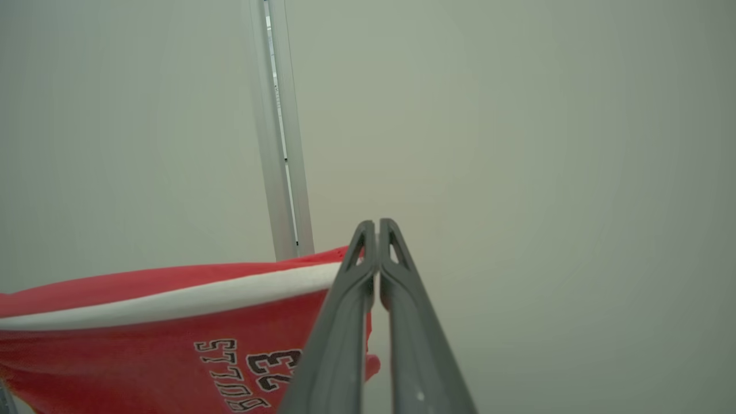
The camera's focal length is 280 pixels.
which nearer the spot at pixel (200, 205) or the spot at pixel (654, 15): the spot at pixel (654, 15)
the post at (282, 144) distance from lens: 49.8 cm
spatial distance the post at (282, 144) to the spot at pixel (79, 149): 46.9 cm
